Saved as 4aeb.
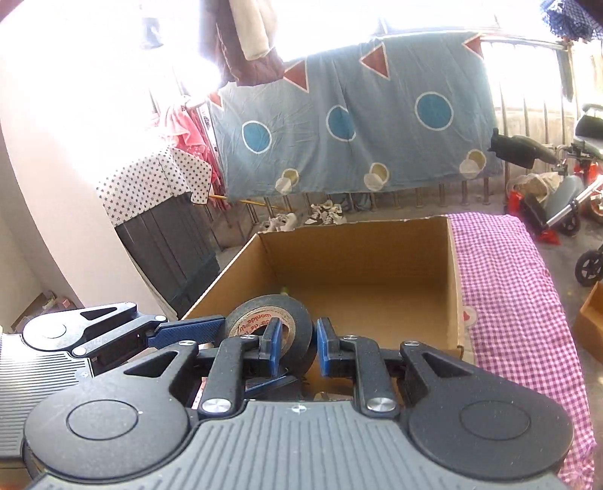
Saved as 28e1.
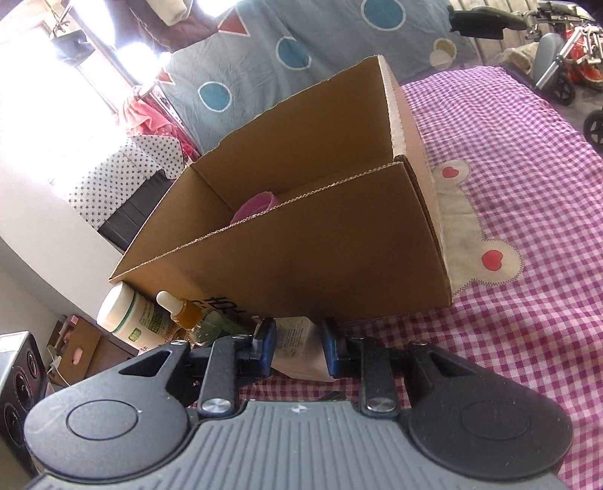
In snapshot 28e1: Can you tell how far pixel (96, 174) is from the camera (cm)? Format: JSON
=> {"estimate_cm": 91.2}
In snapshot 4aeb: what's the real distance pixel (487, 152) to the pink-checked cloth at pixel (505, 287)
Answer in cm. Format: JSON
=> {"estimate_cm": 126.2}
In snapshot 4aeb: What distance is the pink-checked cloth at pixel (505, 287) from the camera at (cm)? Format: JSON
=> {"estimate_cm": 33.2}
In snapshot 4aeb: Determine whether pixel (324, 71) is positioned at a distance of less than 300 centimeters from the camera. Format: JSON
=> {"estimate": true}
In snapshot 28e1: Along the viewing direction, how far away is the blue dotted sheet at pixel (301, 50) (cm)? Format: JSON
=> {"estimate_cm": 114.0}
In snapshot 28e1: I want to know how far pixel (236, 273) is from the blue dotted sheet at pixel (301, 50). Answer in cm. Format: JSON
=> {"estimate_cm": 143.0}
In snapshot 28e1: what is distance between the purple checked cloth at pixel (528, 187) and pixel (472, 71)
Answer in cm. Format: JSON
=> {"estimate_cm": 29.3}
